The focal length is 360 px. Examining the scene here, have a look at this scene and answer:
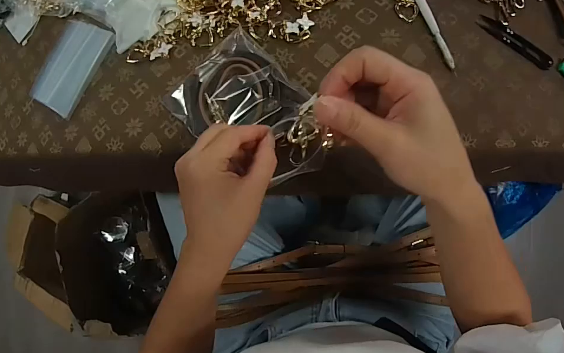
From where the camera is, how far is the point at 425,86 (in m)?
0.20

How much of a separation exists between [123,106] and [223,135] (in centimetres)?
17.7

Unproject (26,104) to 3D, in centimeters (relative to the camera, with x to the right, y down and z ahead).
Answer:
(-35.2, -9.7, 40.3)

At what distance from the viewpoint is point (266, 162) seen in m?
0.29

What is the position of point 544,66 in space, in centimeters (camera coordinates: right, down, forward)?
(29.8, -12.0, 31.7)

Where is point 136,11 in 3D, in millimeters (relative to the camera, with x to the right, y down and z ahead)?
(-171, -195, 373)

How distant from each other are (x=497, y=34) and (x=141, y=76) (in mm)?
410

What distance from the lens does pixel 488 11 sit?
1.102ft

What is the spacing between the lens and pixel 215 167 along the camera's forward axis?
0.27 meters

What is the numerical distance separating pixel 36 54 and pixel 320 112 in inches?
17.67

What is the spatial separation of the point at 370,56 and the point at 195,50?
0.24 metres

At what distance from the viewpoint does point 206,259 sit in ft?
0.95

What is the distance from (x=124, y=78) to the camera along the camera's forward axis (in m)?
0.39

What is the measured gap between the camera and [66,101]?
15.44 inches

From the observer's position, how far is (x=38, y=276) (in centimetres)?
92.3

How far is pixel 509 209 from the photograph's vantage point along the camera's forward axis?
859 mm

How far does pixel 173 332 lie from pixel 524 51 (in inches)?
18.66
